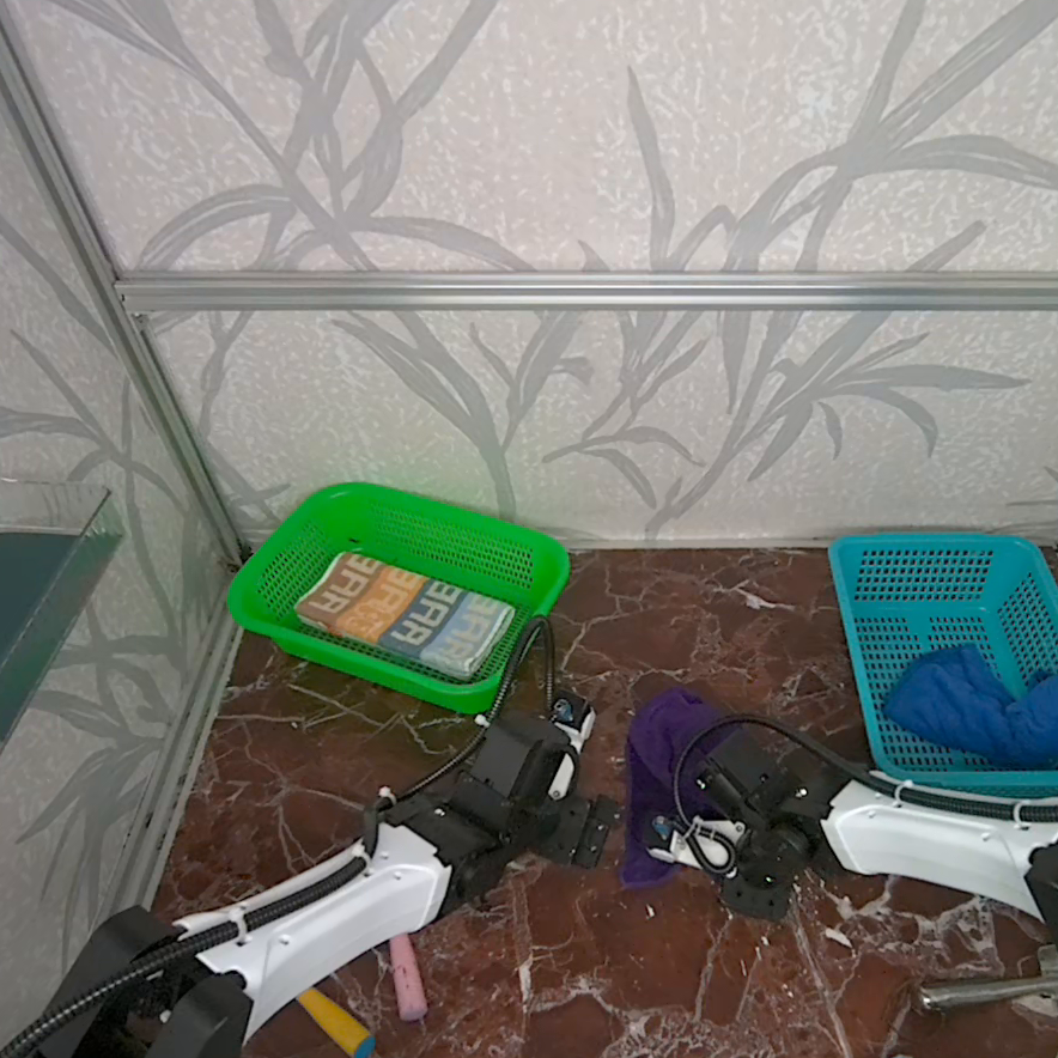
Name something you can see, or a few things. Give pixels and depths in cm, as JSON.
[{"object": "purple pink toy rake", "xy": [413, 1003], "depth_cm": 83.2}]
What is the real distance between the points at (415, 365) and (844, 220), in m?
0.512
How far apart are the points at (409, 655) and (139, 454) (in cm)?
39.8
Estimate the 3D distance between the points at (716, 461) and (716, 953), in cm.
63.0
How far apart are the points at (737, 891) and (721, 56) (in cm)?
77.4
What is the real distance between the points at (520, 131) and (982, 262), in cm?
51.6
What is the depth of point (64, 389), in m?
0.913
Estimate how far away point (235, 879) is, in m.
0.929
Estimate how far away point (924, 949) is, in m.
0.883
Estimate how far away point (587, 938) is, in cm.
89.3
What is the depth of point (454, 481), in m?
1.195
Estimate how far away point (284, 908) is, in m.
0.509
